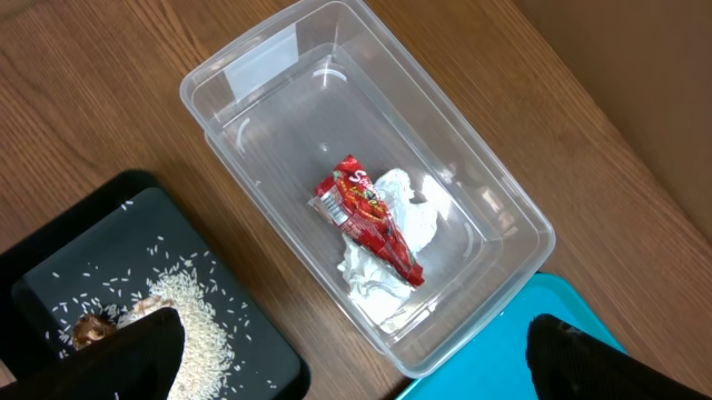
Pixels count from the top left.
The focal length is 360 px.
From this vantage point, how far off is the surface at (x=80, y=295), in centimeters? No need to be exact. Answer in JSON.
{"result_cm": 35}
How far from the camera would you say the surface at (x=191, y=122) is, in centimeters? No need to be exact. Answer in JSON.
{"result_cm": 39}
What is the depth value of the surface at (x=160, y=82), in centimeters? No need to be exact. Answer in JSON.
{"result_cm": 40}
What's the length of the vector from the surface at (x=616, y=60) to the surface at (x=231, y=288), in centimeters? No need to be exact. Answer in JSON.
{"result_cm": 51}
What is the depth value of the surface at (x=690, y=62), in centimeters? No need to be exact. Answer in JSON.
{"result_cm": 37}
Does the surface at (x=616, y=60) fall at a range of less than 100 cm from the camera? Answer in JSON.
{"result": true}
